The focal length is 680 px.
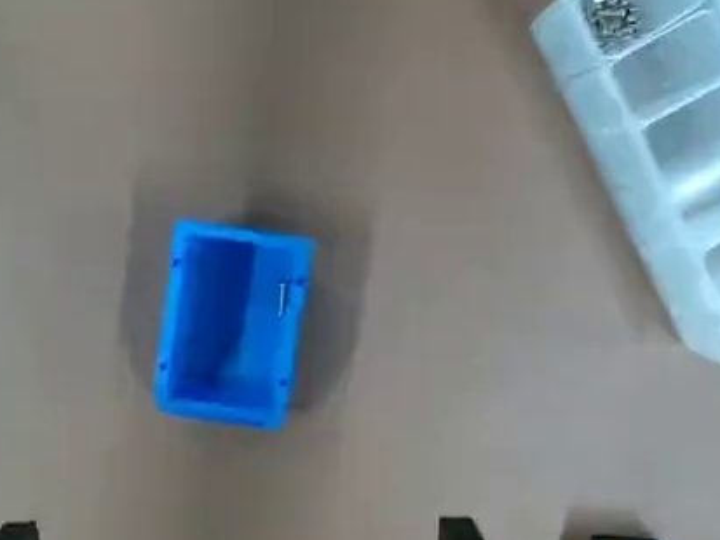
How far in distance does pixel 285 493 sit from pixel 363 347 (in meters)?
0.163

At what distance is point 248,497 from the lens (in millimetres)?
643

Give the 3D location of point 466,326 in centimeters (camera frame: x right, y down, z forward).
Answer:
(9.8, 5.4, 65.0)

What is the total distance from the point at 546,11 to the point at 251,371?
0.407 meters

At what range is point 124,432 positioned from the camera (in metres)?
0.625

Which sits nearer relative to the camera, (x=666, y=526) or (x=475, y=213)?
(x=475, y=213)

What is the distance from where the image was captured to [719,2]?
1.807ft

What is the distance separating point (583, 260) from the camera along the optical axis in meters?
0.656

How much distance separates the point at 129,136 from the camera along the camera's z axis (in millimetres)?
603

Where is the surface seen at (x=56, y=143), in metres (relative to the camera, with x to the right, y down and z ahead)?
(-0.279, -0.117, 0.597)

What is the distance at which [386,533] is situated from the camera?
0.660m

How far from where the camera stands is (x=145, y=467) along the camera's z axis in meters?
0.630

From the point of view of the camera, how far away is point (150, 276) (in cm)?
61.6

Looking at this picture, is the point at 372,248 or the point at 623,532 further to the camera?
the point at 623,532

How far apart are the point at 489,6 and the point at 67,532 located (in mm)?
637

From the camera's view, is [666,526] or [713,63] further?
[666,526]

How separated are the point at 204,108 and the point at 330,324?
0.231m

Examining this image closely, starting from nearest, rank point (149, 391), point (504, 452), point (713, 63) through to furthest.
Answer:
point (713, 63), point (149, 391), point (504, 452)

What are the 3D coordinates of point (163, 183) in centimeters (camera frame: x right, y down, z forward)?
(-18.2, -8.0, 61.0)

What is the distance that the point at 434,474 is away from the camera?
0.660 meters

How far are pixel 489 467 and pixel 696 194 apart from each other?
1.015 ft

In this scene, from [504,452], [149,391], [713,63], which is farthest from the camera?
[504,452]

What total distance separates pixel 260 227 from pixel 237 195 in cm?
3.6
